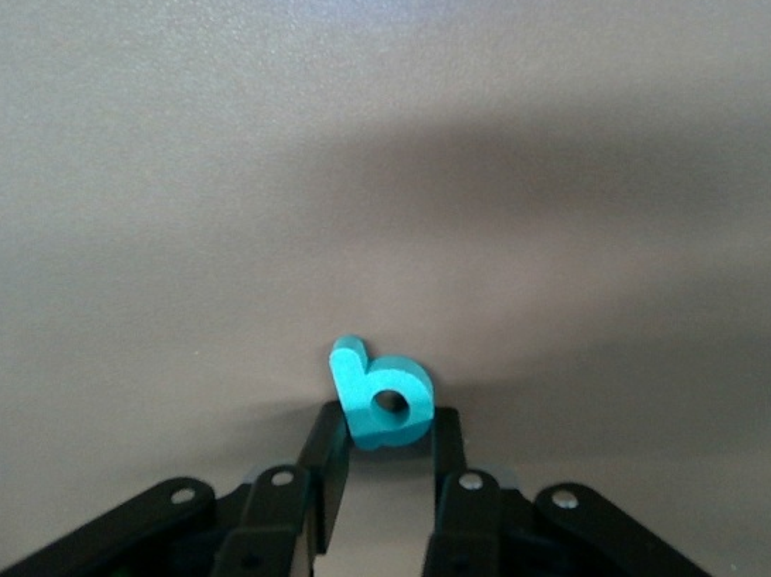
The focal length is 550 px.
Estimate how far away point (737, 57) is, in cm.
12.8
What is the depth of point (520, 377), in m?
0.152
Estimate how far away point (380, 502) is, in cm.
16.5
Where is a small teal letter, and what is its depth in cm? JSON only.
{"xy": [359, 378], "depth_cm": 14.4}
